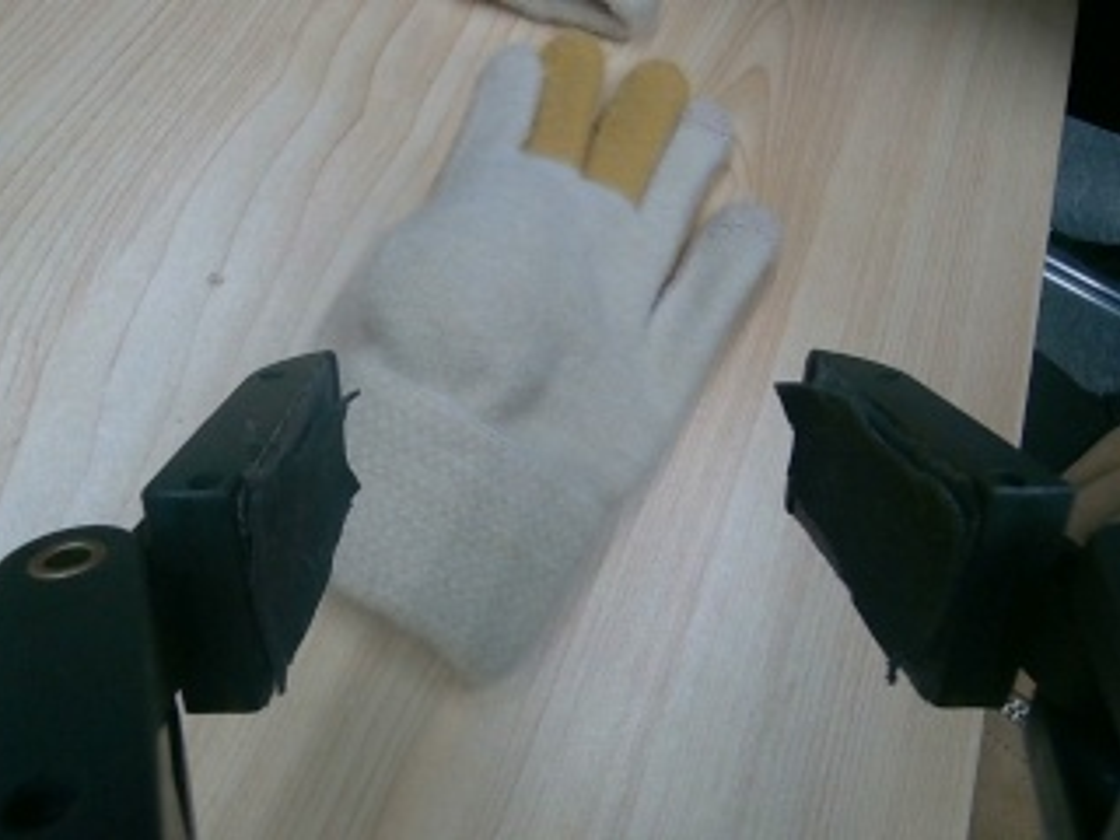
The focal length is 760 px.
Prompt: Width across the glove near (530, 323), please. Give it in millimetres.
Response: Around 90 millimetres.

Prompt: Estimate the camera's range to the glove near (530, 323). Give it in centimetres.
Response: Around 18.6 centimetres.

